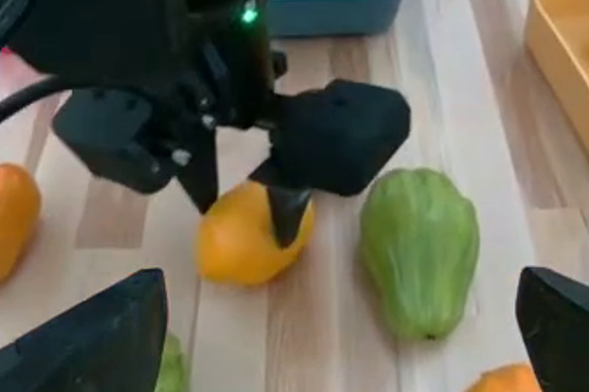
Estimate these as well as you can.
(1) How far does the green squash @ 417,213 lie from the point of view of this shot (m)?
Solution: Roughly 0.332 m
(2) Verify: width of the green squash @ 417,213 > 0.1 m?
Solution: No
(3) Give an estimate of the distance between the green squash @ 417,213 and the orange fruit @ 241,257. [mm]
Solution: Roughly 105 mm
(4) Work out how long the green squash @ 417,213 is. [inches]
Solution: Roughly 3.9 in
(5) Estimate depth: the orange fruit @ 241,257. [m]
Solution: Roughly 0.332 m
